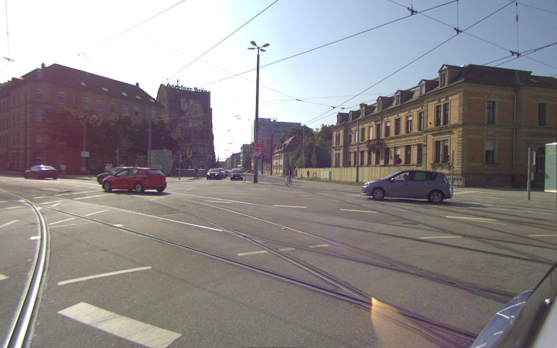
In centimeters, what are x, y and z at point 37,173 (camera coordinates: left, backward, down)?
(2444, -2964, 27)

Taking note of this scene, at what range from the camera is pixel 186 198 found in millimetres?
13098

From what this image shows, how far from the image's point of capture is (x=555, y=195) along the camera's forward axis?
2083 centimetres

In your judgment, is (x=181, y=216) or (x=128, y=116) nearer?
(x=181, y=216)

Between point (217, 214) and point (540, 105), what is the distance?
130 feet

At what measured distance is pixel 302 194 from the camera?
1673 cm

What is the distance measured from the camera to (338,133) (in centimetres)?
6240

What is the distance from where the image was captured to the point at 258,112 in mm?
30467

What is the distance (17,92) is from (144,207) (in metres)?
62.3

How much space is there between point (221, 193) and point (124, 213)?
7593 millimetres

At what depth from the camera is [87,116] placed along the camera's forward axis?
182ft

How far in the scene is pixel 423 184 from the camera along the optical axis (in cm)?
1435

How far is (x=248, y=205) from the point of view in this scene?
36.6ft

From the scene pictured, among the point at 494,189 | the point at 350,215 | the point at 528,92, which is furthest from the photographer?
the point at 528,92

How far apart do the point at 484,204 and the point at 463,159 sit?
816 inches

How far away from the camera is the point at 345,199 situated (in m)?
14.4

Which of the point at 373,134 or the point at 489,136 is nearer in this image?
the point at 489,136

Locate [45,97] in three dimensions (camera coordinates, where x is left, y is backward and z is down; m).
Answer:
(39.63, -49.67, -12.21)

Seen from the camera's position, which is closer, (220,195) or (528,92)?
(220,195)

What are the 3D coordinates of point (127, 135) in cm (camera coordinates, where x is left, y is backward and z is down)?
(2861, -5609, -666)

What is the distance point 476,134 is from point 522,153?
584 cm

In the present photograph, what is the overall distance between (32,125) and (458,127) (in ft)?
210

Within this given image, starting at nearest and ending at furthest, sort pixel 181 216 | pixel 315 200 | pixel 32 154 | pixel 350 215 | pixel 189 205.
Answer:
pixel 181 216
pixel 350 215
pixel 189 205
pixel 315 200
pixel 32 154
